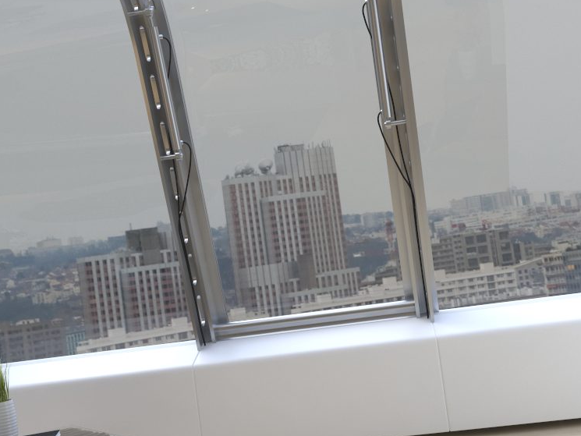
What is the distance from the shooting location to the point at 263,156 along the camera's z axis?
457 cm

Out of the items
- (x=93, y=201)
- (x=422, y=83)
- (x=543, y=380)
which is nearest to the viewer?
(x=543, y=380)

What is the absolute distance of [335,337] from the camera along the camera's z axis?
4.43 metres

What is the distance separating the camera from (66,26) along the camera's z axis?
4.45m

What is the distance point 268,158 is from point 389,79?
3.14 feet

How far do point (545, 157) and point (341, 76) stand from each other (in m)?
1.40

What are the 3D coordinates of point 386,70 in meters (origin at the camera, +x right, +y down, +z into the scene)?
(0.57, -0.87, 4.09)

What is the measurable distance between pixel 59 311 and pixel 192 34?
217 cm

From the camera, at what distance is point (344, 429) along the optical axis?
4241 millimetres

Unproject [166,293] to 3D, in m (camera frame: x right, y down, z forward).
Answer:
(-0.87, 0.53, 4.87)

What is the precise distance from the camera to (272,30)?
4374 mm

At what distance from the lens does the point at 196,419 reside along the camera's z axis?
4.37 m

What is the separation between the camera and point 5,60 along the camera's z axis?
4.57 metres

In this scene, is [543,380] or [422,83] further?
[422,83]

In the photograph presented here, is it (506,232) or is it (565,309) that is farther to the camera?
(506,232)

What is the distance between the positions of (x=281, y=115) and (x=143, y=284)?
1.53m

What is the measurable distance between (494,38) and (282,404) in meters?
2.62

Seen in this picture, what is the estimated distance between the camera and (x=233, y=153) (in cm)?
458

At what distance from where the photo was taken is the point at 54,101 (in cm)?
462

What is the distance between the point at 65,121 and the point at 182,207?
1.01m

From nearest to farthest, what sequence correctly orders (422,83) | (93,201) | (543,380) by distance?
(543,380)
(422,83)
(93,201)

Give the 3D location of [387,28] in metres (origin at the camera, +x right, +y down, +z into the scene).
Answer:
(0.60, -1.17, 4.27)
